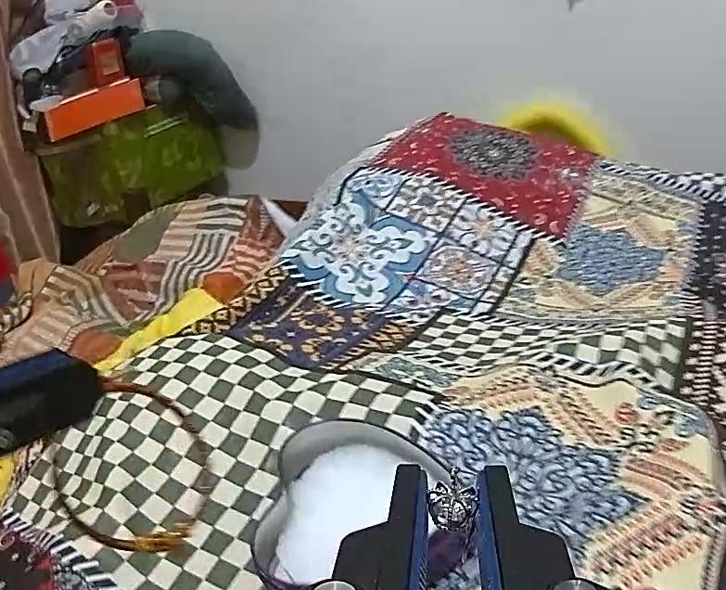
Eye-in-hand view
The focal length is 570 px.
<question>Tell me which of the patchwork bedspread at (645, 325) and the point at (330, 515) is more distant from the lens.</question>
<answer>The patchwork bedspread is the more distant one.</answer>
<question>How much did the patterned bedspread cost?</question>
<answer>The photo can't tell us that.</answer>
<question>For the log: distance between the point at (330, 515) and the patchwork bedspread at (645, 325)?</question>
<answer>About 268mm, straight-line.</answer>
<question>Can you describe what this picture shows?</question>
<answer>A gripper holds a small ornate metal piece over an open container with a white inside, on a bed covered in a patchwork-patterned spread, with a cluttered green box by the wall behind.</answer>
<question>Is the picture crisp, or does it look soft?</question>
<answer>It looks rather soft, with fine details smeared.</answer>
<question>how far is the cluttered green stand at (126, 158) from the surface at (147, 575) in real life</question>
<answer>About 1426mm, straight-line.</answer>
